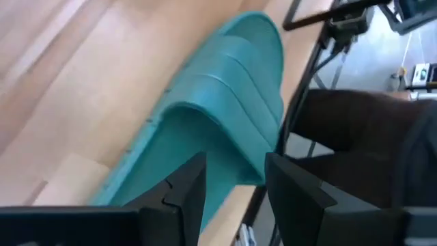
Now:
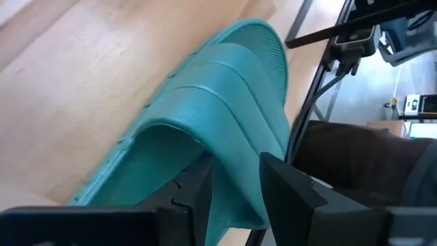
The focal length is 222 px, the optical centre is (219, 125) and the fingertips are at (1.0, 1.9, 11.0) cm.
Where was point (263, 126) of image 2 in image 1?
[260, 105]
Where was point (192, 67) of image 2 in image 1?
[202, 57]
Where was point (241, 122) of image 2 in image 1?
[243, 104]
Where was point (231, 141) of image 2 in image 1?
[235, 119]
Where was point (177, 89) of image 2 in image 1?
[192, 77]
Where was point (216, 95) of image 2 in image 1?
[222, 82]
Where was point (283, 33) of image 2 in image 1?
[279, 18]
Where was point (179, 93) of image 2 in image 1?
[194, 80]
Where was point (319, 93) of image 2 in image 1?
[315, 69]
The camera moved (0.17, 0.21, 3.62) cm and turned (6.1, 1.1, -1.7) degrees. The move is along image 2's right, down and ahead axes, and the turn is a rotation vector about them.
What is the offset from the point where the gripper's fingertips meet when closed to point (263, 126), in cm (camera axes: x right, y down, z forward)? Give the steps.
Match in image 1: (260, 105)
Lens distortion: small
With the camera's turn undone = (260, 105) rotated by (-6.1, -1.1, 1.7) degrees = (256, 130)
Parallax in x = 256 - 263 = -7 px, too small to triangulate
Depth by eye ~ 13.1 cm
Right of the camera = (x - centre x) * depth / focal length = (263 - 219) * 13.1 / 222 = 2.6 cm
Down from the camera = (y - centre y) * depth / focal length = (126 - 125) * 13.1 / 222 = 0.1 cm
From the fingertips = (right, down, depth) - fingertips = (2.6, 0.1, 13.1) - (1.0, 1.9, 11.0) = (1.6, -1.8, 2.1) cm
Is that point where the fingertips would close? no
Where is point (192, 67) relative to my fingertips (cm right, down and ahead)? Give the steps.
Match in image 1: (202, 57)
Lens distortion: small
With the camera's turn undone = (202, 57) rotated by (-6.1, -1.1, 1.7) degrees = (200, 82)
Parallax in y = 82 - 67 = 15 px
Pixels from centre = 82 - 125 = -43 px
Depth = (focal length * move down - pixels from centre * move ahead) / parallax = (222 * 0.21 - (-43) * 3.62) / 15 = (46.62 - (-155.66)) / 15 = 202.28 / 15 = 13.5 cm
Right of the camera = (x - centre x) * depth / focal length = (192 - 219) * 13.5 / 222 = -1.6 cm
Down from the camera = (y - centre y) * depth / focal length = (67 - 125) * 13.5 / 222 = -3.5 cm
From the fingertips = (right, down, depth) - fingertips = (-1.6, -3.5, 13.5) - (1.0, 1.9, 11.0) = (-2.6, -5.4, 2.5) cm
Is that point where the fingertips would close? no
